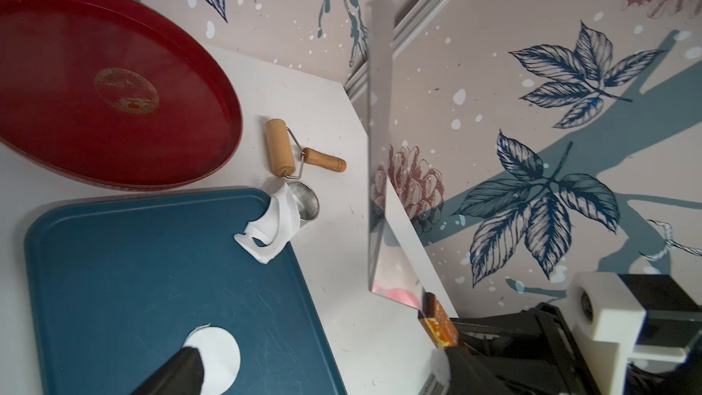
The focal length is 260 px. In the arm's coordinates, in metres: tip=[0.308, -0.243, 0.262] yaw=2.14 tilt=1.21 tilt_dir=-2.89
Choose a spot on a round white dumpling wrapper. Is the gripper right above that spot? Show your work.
Round white dumpling wrapper: pixel (219, 359)
Spot straight below the gripper: (166, 390)
Gap right in the image ≈ 0.042 m
Gap up in the image ≈ 0.027 m
Image right, in the arm's axes = (cos(yaw), sin(yaw)) = (cos(2.14), sin(2.14)) = (-0.539, 0.842)
Image up, in the arm's axes = (-sin(yaw), cos(yaw)) = (-0.842, -0.539)
Move = gap right * image right + gap up * image up = 0.042 * (-0.539, 0.842) + 0.027 * (-0.842, -0.539) = (-0.045, 0.021) m
Target = tip + move = (0.308, -0.243) + (-0.045, 0.021) = (0.263, -0.222) m
Distance to move = sqrt((-0.045)^2 + 0.021^2) = 0.050 m
Lined up (within 0.02 m)? 0.050 >= 0.02, so no
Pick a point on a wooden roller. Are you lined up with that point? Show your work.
Wooden roller: pixel (279, 148)
Spot straight below the gripper: (166, 390)
Gap right in the image ≈ 0.066 m
Gap up in the image ≈ 0.327 m
Image right, in the arm's axes = (cos(yaw), sin(yaw)) = (cos(2.14), sin(2.14)) = (-0.539, 0.842)
Image up, in the arm's axes = (-sin(yaw), cos(yaw)) = (-0.842, -0.539)
Move = gap right * image right + gap up * image up = 0.066 * (-0.539, 0.842) + 0.327 * (-0.842, -0.539) = (-0.311, -0.121) m
Target = tip + move = (0.308, -0.243) + (-0.311, -0.121) = (-0.003, -0.364) m
Distance to move = sqrt((-0.311)^2 + (-0.121)^2) = 0.334 m
Lined up (within 0.02 m)? 0.334 >= 0.02, so no
